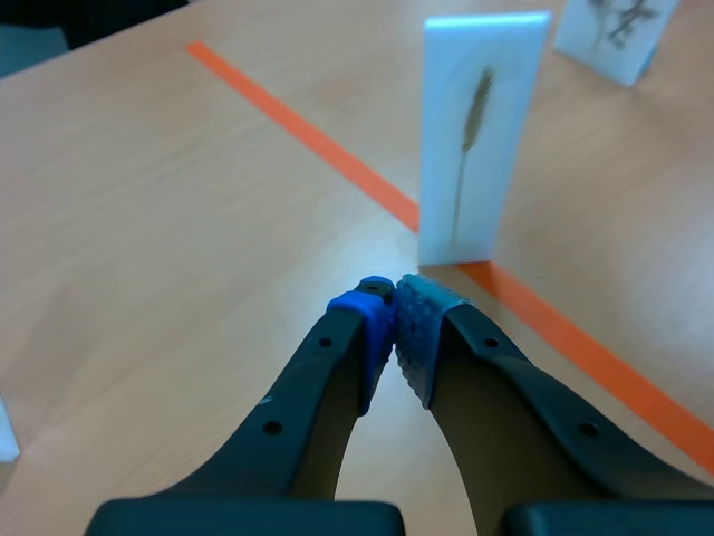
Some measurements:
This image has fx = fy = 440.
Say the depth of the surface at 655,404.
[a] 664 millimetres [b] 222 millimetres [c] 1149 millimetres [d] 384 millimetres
[b]
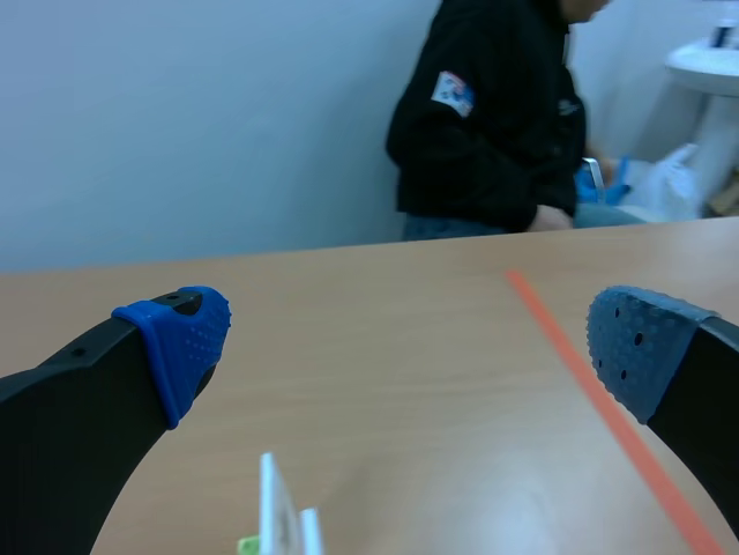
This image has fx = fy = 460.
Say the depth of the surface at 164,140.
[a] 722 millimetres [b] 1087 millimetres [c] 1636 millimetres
[a]
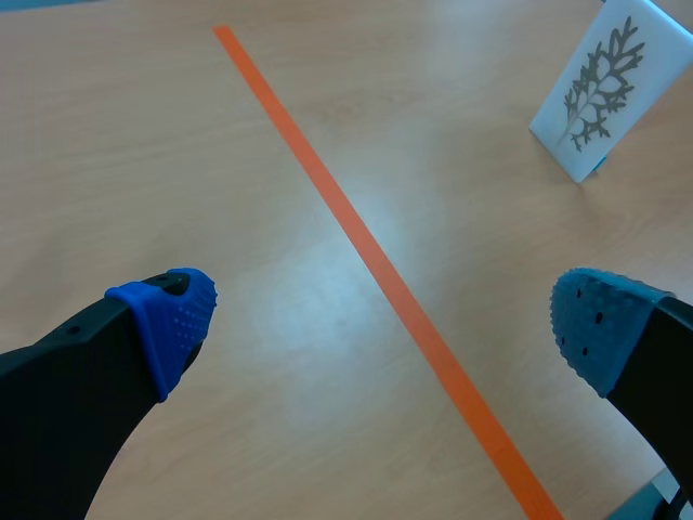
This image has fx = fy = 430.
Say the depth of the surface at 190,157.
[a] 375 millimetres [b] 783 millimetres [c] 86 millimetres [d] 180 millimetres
[a]
